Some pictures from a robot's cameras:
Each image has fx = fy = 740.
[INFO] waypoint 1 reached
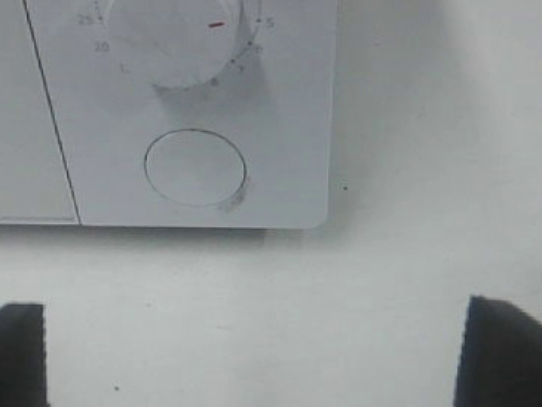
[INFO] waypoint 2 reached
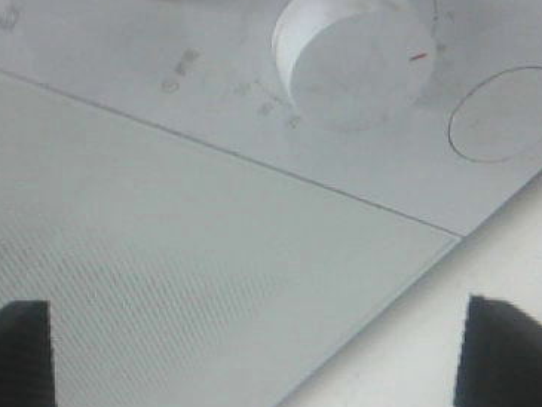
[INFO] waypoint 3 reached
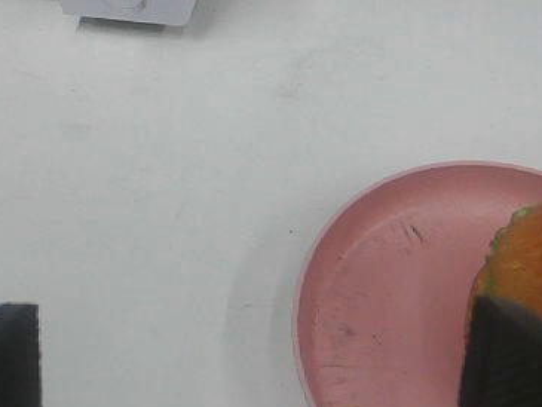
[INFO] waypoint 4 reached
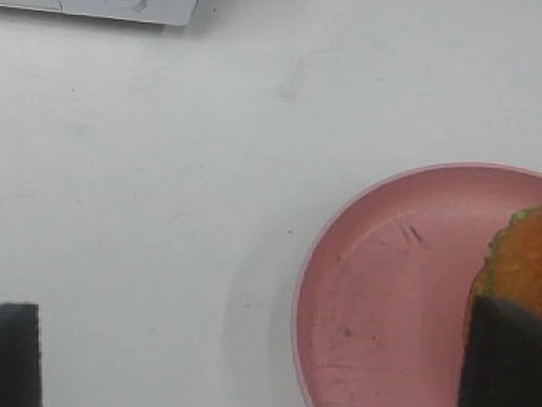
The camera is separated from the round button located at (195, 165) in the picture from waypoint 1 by 10.0 inches.
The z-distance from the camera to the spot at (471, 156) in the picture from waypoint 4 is 18.5 inches.
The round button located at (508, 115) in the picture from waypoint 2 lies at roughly 8.5 inches from the camera.
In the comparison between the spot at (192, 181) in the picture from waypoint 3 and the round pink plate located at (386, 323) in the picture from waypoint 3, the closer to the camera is the round pink plate located at (386, 323) in the picture from waypoint 3.
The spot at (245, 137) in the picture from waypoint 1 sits 9.7 inches from the camera.
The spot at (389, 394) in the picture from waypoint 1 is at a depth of 9.6 inches.
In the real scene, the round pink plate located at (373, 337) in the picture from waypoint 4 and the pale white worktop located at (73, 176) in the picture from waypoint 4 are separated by 8.0 inches, point to point.
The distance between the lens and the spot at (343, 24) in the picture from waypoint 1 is 16.7 inches.
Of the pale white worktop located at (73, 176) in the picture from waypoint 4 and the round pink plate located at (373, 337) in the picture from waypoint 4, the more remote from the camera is the pale white worktop.
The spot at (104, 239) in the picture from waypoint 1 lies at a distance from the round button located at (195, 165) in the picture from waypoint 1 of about 2.5 inches.
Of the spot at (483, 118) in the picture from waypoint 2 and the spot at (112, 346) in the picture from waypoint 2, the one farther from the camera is the spot at (112, 346) in the picture from waypoint 2.
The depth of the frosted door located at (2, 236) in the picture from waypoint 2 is 8.4 inches.
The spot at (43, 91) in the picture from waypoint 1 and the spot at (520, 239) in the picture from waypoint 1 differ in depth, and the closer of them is the spot at (43, 91) in the picture from waypoint 1.
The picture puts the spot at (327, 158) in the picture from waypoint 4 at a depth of 18.3 inches.
